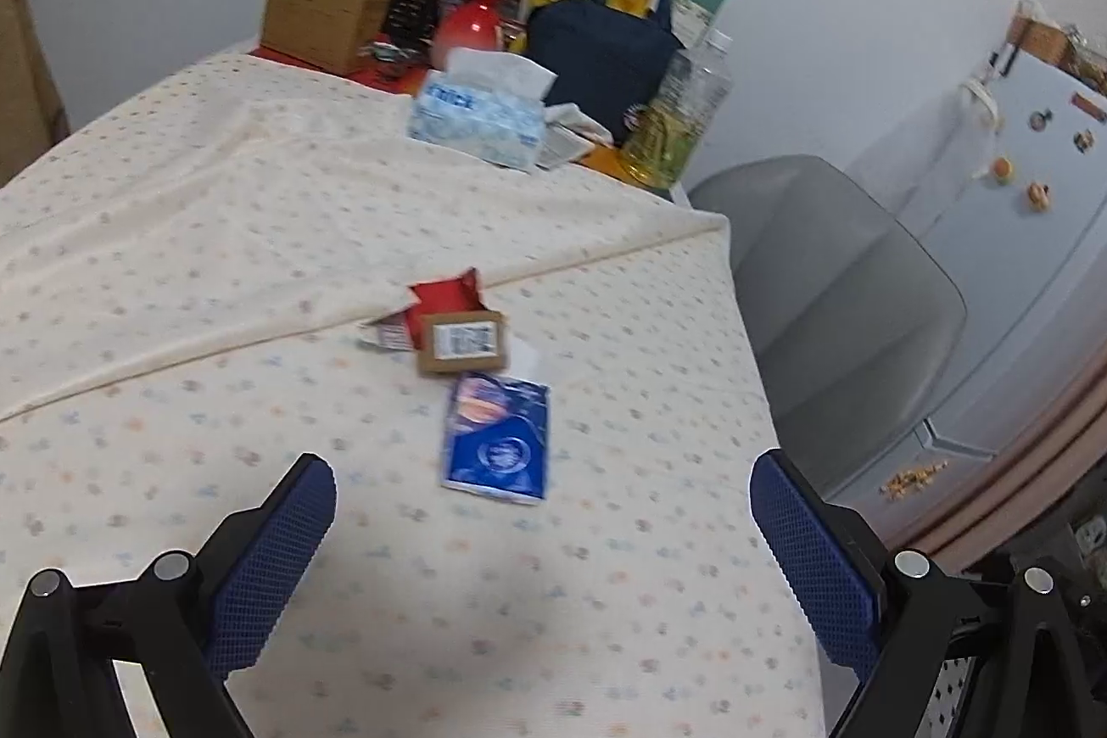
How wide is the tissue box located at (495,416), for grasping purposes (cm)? about 5.5 cm
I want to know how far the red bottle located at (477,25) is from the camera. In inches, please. about 25.4 in
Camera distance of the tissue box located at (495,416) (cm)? about 28.6 cm
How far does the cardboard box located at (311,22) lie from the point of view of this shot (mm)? about 546 mm
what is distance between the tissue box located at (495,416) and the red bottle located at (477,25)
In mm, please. about 583 mm
